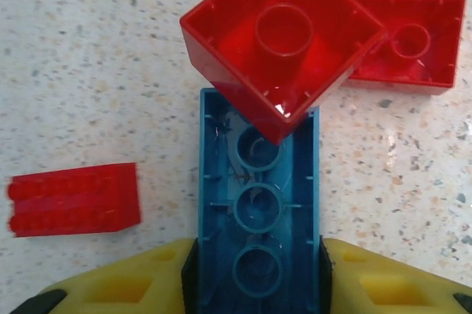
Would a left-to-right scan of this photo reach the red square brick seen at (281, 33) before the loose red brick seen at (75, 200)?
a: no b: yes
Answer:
a
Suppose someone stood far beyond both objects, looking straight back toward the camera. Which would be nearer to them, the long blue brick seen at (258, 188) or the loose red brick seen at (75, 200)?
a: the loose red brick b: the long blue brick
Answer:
a
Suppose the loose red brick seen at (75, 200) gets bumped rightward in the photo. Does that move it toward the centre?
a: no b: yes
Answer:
b
